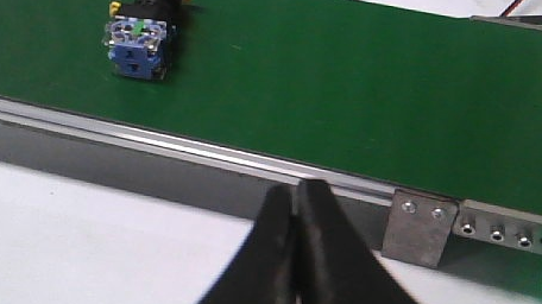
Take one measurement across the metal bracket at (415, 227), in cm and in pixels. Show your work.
Real size ≈ 3.4 cm
Opposite edges: (387, 221), (449, 235)
Apparent size = √((449 − 387)² + (235 − 221)²) = 64 px
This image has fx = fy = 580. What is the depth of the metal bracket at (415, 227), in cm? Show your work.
Distance from the camera = focal length × real size ÷ apparent size = 580 × 3.4 ÷ 64 = 30.8 cm
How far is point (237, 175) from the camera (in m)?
0.334
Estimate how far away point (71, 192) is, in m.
0.379
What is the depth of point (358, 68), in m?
0.370
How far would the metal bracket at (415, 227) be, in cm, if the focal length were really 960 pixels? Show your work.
Distance from the camera = focal length × real size ÷ apparent size = 960 × 3.4 ÷ 64 = 51.0 cm
